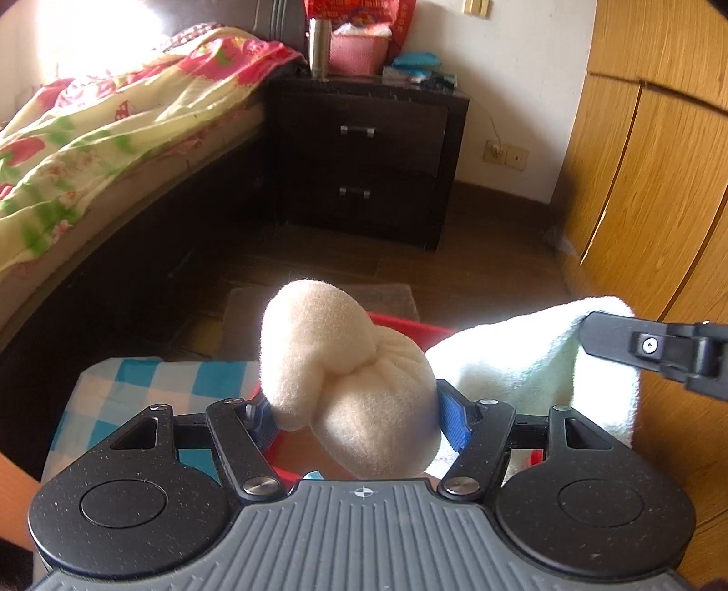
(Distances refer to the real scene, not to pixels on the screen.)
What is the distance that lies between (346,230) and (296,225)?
171 mm

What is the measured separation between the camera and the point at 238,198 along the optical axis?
834 mm

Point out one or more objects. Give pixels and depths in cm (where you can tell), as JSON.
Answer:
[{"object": "blue-and-white checked tablecloth", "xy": [136, 387], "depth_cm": 31.8}, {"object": "shallow red cardboard box", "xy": [409, 325]}, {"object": "pale green terry towel", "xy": [536, 364]}]

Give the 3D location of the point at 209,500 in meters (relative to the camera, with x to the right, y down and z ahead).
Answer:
(-0.030, 0.037, 0.053)

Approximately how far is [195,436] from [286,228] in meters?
1.052

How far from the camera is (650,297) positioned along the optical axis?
53.2 cm

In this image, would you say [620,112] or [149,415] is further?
[620,112]

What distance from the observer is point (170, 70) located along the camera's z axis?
2.060ft

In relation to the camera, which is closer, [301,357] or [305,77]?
[301,357]

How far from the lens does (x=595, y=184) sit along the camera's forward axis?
804 millimetres

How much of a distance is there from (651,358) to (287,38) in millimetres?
1207

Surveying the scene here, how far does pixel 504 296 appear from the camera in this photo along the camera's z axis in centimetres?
91.5

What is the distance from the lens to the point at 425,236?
100.6cm

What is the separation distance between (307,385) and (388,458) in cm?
3.6

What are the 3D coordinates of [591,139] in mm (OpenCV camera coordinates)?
(737, -548, 818)

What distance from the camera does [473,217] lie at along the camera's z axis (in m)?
1.249

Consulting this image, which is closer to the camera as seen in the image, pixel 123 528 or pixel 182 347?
pixel 123 528

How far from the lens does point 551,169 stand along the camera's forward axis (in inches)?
43.16
